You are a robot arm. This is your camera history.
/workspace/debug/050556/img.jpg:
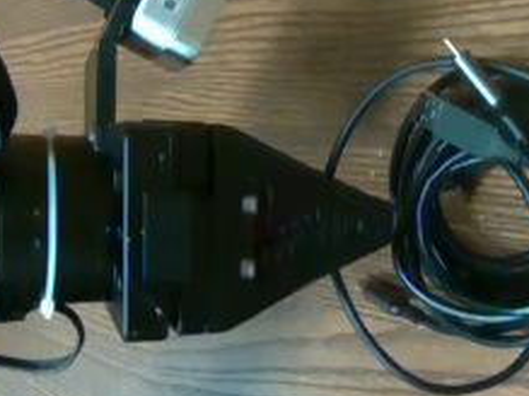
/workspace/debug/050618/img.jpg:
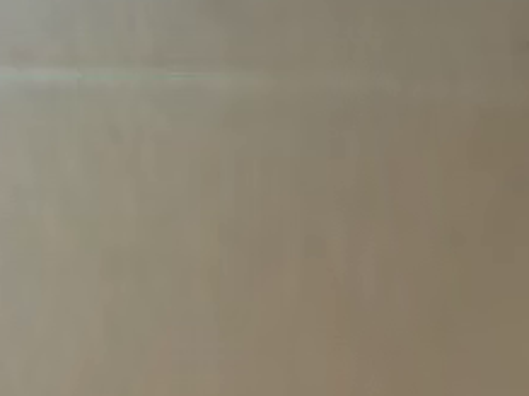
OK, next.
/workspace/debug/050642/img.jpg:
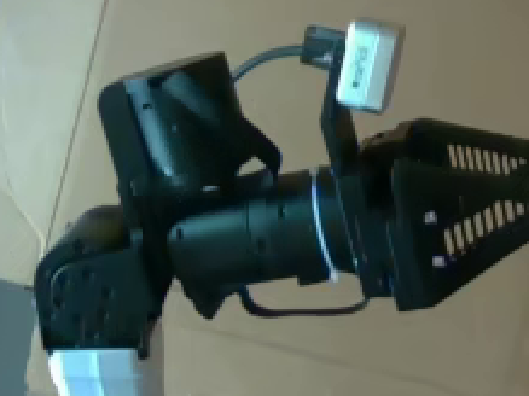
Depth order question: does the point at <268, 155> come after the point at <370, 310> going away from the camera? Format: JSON {"estimate": false}
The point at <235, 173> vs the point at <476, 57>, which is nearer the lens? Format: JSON {"estimate": "point at <235, 173>"}
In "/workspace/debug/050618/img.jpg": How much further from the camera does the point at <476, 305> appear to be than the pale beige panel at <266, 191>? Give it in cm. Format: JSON {"estimate_cm": 10.9}
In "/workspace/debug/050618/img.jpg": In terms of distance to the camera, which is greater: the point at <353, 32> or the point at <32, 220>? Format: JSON {"estimate": "point at <32, 220>"}
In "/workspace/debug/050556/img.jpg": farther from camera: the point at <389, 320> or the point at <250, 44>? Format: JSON {"estimate": "point at <250, 44>"}
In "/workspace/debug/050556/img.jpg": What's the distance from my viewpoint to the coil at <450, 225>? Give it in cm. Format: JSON {"estimate_cm": 32.9}
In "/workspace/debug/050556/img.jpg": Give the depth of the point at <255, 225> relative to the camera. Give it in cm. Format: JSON {"estimate_cm": 26.5}
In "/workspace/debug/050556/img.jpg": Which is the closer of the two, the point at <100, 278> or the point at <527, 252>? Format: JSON {"estimate": "point at <100, 278>"}
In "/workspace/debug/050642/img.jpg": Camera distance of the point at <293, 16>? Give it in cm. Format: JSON {"estimate_cm": 104.4}
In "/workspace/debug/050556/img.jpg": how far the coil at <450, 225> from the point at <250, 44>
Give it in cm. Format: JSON {"estimate_cm": 15.5}
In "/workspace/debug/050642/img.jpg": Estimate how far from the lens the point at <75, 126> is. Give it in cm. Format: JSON {"estimate_cm": 102.9}
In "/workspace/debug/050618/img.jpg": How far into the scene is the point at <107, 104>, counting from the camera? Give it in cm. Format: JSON {"estimate_cm": 53.4}
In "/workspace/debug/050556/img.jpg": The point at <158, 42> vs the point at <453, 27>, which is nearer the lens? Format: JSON {"estimate": "point at <158, 42>"}
